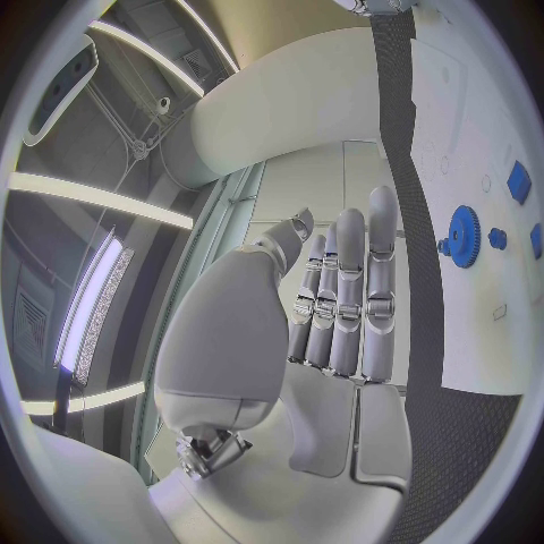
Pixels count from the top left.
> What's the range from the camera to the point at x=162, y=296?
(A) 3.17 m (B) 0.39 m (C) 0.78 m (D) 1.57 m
D
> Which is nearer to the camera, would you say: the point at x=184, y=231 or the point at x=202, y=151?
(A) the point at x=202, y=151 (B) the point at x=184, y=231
A
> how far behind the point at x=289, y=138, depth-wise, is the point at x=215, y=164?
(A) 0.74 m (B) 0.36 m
B
